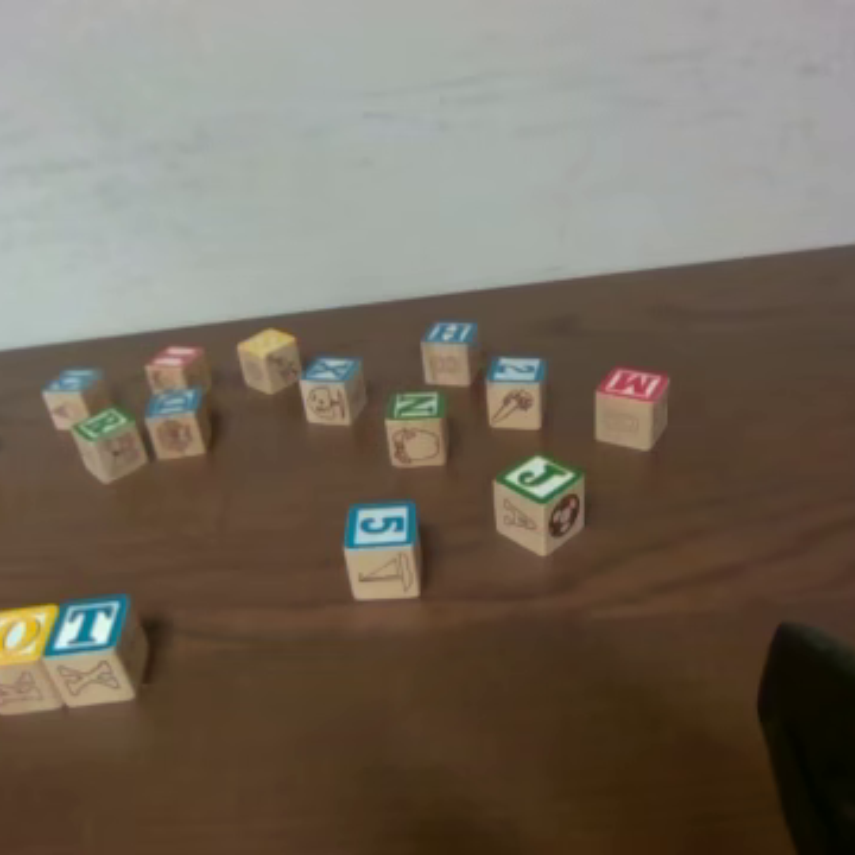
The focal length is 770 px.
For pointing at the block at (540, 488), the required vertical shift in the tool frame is down.
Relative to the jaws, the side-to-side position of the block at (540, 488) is 0.080 meters right.
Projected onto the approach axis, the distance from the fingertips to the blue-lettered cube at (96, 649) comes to 0.160 meters.
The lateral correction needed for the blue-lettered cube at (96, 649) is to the left.
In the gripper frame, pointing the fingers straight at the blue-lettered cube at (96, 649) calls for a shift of 0.101 meters left and 0.131 meters down.
